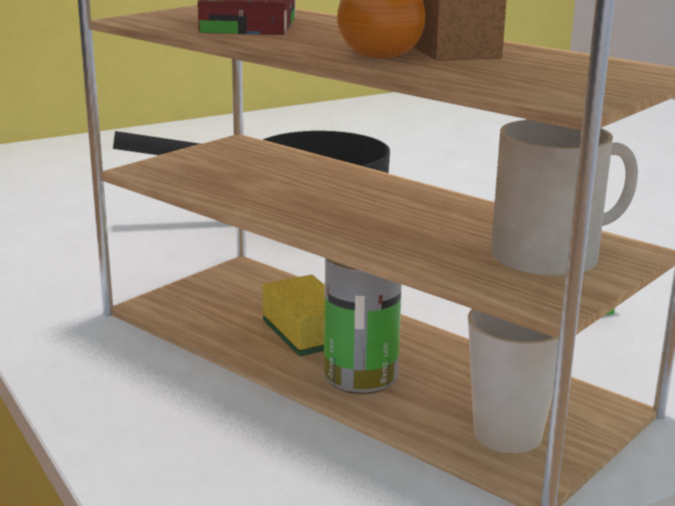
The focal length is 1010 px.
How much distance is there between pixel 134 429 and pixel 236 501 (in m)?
0.13

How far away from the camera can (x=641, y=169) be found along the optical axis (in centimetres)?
150.8

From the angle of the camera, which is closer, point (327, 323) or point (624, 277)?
point (624, 277)

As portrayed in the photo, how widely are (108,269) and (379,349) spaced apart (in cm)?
31.0

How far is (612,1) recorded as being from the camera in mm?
587

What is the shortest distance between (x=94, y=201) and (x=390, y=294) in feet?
1.05

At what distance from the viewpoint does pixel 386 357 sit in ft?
2.84

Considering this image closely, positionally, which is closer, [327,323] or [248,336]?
[327,323]

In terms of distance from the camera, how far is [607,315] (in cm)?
104.4

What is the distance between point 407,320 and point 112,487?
0.36m

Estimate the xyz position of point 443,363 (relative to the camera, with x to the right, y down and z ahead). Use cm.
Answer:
(9.7, 10.1, 93.0)

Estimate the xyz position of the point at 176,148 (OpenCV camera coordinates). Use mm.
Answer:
(-192, -124, 1211)

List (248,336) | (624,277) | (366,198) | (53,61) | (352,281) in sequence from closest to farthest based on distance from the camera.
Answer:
(624,277) → (352,281) → (366,198) → (248,336) → (53,61)

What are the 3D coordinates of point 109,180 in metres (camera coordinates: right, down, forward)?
(-0.217, -0.069, 0.964)

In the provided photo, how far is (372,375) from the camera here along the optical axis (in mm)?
866

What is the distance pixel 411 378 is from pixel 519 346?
17.5 centimetres

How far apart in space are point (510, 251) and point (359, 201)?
0.18 m

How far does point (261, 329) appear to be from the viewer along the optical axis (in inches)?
38.91

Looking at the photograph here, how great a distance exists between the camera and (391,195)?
0.92m

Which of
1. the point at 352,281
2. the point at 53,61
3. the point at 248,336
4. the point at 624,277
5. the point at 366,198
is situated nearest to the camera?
the point at 624,277

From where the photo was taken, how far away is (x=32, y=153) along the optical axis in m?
1.54

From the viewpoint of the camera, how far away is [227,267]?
1.13m
